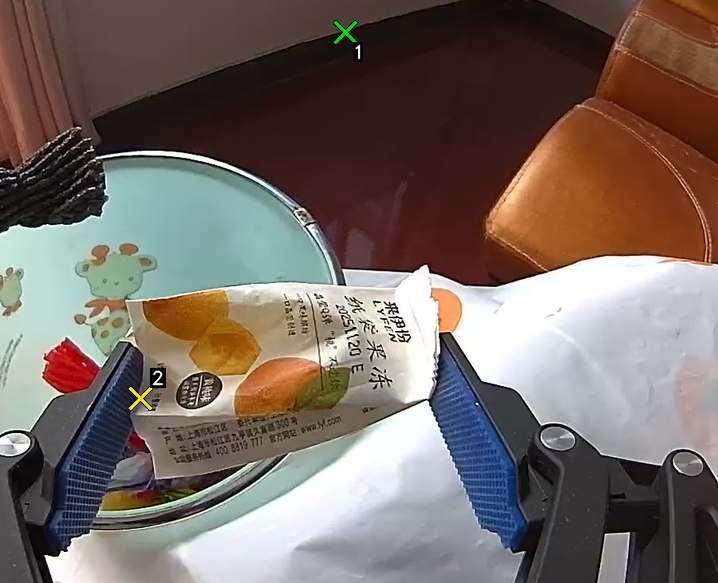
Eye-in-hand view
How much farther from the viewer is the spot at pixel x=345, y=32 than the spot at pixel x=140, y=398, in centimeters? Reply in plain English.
I'd say 147.4 centimeters.
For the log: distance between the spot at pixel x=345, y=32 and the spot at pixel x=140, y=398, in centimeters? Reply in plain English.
approx 174.6 centimeters
